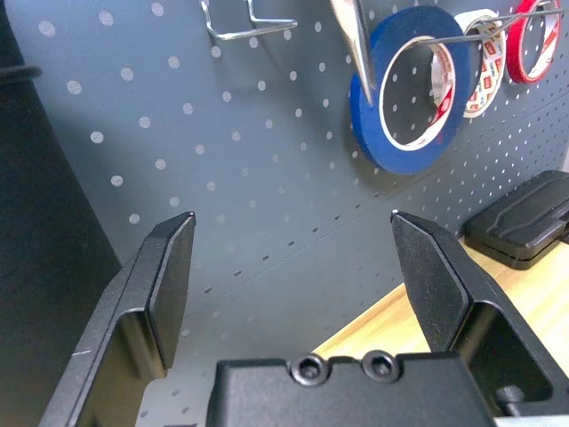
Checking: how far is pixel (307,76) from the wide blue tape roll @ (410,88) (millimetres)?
Roughly 115 millimeters.
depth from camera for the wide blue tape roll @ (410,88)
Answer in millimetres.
Roughly 305 millimeters.
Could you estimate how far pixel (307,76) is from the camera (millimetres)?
Roughly 241 millimeters.
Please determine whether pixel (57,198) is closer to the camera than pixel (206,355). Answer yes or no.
Yes.
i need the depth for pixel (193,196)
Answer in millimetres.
Roughly 221 millimeters.
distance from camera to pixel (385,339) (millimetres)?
Roughly 358 millimeters.
